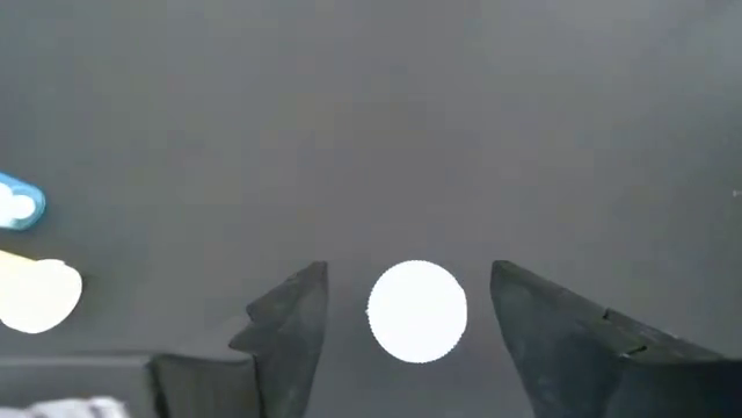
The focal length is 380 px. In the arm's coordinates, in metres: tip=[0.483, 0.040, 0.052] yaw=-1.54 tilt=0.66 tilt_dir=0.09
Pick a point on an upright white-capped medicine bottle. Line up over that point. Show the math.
Upright white-capped medicine bottle: pixel (419, 310)
Spot straight below the gripper: (402, 292)
Offset right in the image ≈ 0.002 m
Offset up in the image ≈ -0.011 m
Image right, in the arm's axes = (cos(yaw), sin(yaw)) = (cos(-1.54), sin(-1.54)) = (0.031, -1.000)
Image up, in the arm's axes = (-sin(yaw), cos(yaw)) = (1.000, 0.031)
Move = offset right × image right + offset up × image up = 0.002 × (0.031, -1.000) + (-0.011) × (1.000, 0.031) = (-0.011, -0.002) m
Target = tip + move = (0.483, 0.040) + (-0.011, -0.002) = (0.472, 0.038) m
Length of the move = √((-0.011)² + (-0.002)²) = 0.011 m
Lined up to begin with (within 0.02 m)? 0.011 < 0.02, so yes
